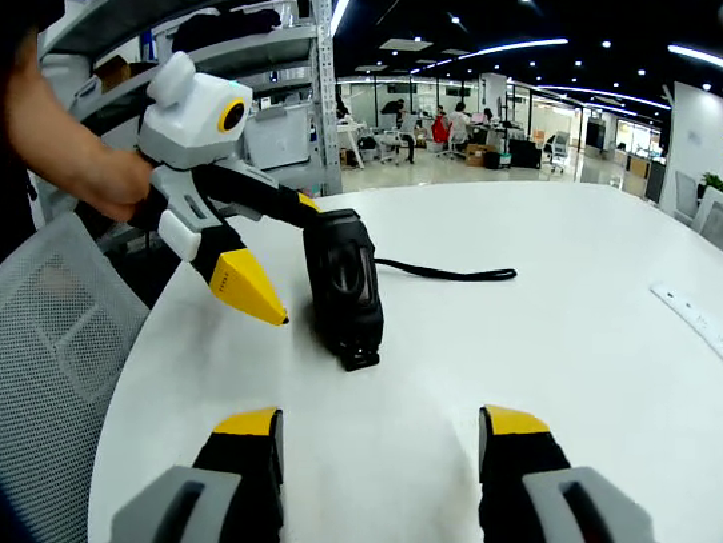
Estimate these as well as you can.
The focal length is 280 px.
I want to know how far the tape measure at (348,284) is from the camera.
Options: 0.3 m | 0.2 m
0.2 m
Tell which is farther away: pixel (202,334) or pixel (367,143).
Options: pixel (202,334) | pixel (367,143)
pixel (367,143)
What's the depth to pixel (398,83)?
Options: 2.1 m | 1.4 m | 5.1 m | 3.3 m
5.1 m
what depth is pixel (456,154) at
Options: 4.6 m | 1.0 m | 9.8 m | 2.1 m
4.6 m
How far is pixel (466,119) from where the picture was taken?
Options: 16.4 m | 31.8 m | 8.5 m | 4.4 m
4.4 m
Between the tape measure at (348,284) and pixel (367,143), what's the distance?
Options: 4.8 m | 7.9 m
4.8 m
